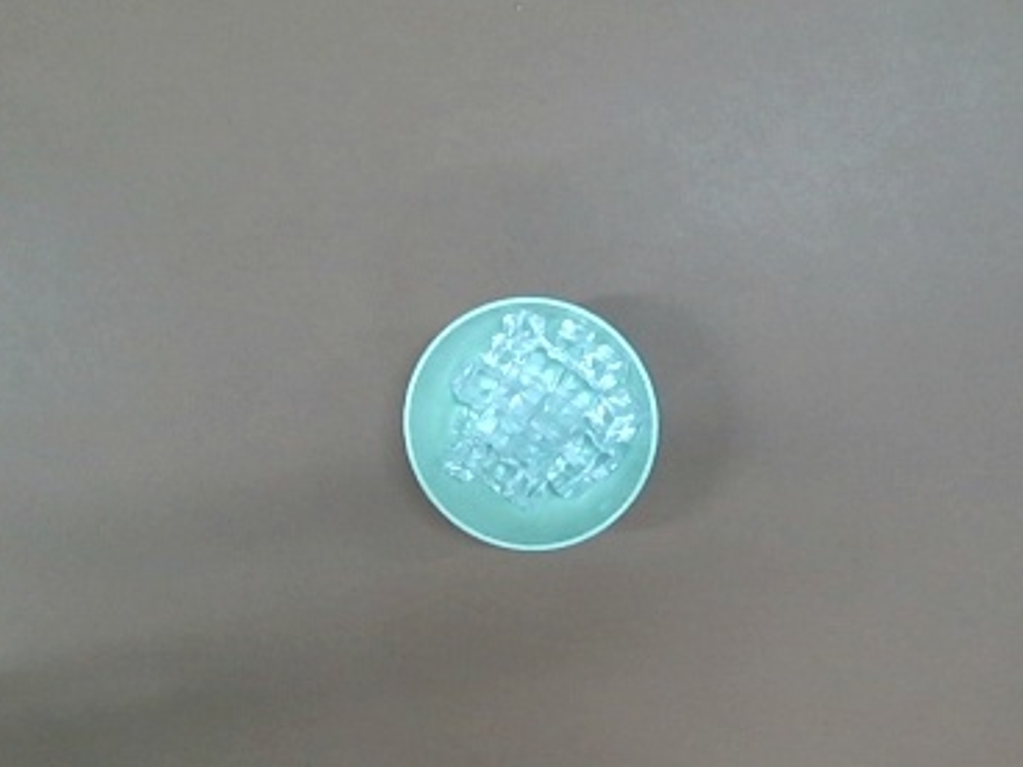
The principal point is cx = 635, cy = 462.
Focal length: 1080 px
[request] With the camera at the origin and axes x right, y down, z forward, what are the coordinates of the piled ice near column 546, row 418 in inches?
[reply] (-1.9, -1.0, 23.3)
